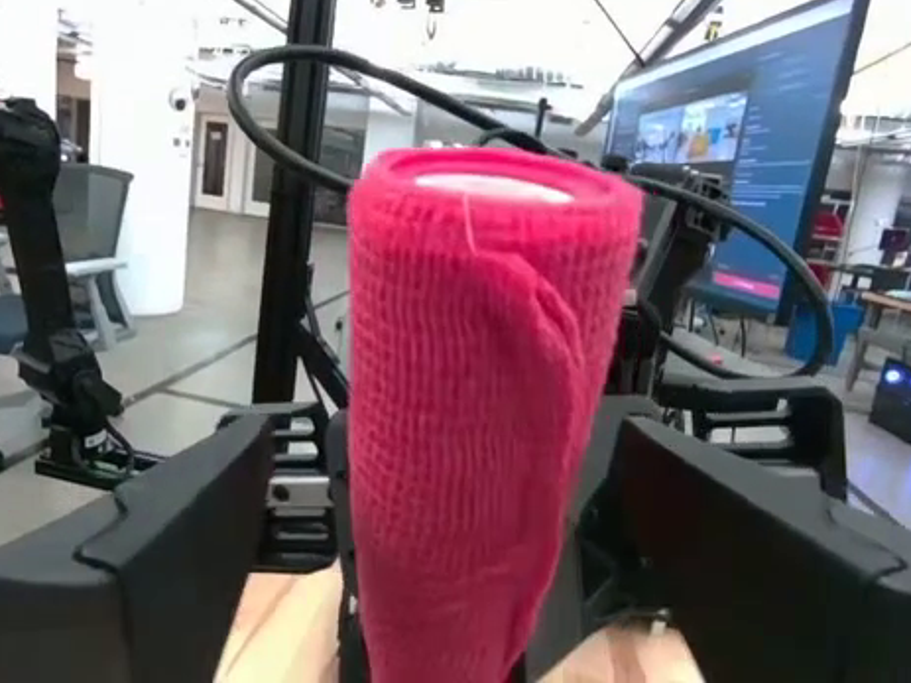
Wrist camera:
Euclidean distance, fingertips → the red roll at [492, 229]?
4.7 cm
